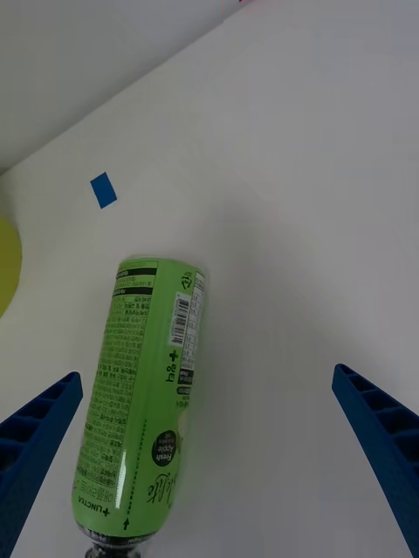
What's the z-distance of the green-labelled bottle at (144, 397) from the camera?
I'd say 0.199 metres.
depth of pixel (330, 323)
About 0.239 metres.
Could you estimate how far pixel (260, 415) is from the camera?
It's 0.234 metres away.
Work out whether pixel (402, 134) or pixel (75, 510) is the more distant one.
Pixel (402, 134) is more distant.
